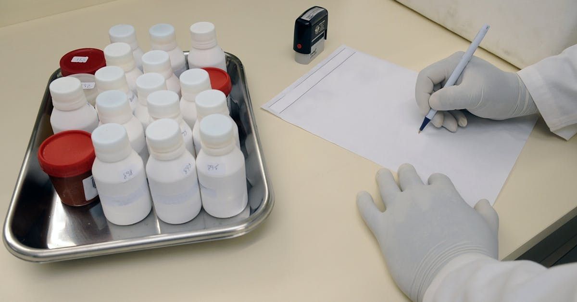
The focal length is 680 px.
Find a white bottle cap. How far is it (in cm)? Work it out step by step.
Position in the image: (111, 143)
Edges: (99, 126), (122, 159)
Apparent size = sqrt((122 - 99)^2 + (159 - 126)^2) = 40 px
Actual size ≈ 3.3 cm
Depth = focal length * actual size / apparent size = 680 * 3.3 / 40 = 56.1 cm
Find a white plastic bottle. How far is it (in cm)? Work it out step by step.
Position in the image: (171, 174)
Edges: (161, 120), (181, 223)
Apparent size = sqrt((181 - 161)^2 + (223 - 120)^2) = 105 px
Actual size ≈ 8.8 cm
Depth = focal length * actual size / apparent size = 680 * 8.8 / 105 = 57.0 cm
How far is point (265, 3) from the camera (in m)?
0.937
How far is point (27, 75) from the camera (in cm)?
79.4
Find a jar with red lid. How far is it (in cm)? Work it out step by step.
Position in the image: (69, 166)
Edges: (60, 132), (81, 204)
Apparent size = sqrt((81 - 60)^2 + (204 - 132)^2) = 75 px
Actual size ≈ 6.6 cm
Depth = focal length * actual size / apparent size = 680 * 6.6 / 75 = 59.8 cm
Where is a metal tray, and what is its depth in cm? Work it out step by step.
Position in the image: (89, 223)
Edges: (3, 232), (264, 167)
Apparent size = sqrt((264 - 3)^2 + (232 - 167)^2) = 269 px
Actual size ≈ 24.1 cm
Depth = focal length * actual size / apparent size = 680 * 24.1 / 269 = 60.9 cm
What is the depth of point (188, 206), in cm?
60.0
